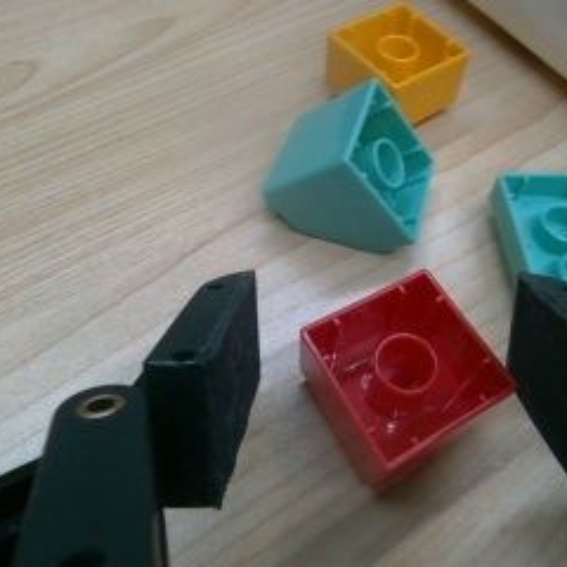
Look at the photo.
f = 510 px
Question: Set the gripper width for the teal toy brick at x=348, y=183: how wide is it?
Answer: 4.1 cm

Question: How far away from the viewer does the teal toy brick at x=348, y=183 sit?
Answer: 12.1 cm

